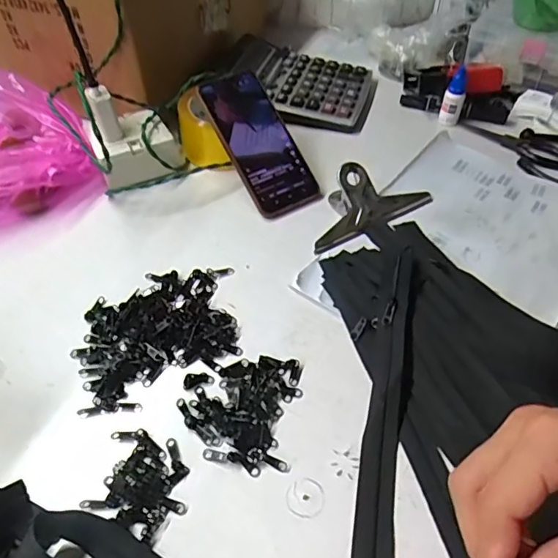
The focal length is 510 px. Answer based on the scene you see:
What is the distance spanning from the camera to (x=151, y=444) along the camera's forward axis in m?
0.371

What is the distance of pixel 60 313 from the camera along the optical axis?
45.6 cm

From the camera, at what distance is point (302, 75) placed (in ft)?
2.301

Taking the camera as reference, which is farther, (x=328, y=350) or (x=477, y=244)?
(x=477, y=244)

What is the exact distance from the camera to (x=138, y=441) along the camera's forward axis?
1.215ft

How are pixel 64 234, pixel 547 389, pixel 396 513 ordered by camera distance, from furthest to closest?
pixel 64 234 → pixel 547 389 → pixel 396 513

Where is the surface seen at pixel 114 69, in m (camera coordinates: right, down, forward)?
(-0.192, -0.245, 0.594)

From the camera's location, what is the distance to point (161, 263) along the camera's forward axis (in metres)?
0.495

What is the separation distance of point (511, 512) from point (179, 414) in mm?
240

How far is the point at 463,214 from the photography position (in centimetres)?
53.8

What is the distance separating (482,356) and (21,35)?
62.7 centimetres

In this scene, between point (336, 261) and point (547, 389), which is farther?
point (336, 261)

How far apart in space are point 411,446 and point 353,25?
2.191 ft

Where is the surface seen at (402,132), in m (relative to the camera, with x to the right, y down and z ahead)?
(0.165, -0.196, 0.680)

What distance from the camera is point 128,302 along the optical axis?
0.457 m

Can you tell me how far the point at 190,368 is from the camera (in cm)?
41.4

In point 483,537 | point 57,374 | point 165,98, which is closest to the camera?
point 483,537

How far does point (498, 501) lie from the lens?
0.755 ft

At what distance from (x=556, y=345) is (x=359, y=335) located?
0.524 ft

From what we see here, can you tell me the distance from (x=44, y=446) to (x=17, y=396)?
0.054m

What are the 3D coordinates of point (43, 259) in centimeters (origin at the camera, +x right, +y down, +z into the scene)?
(-23.6, -1.9, 50.9)

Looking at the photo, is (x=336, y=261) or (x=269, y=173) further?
(x=269, y=173)

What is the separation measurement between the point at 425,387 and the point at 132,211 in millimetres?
355
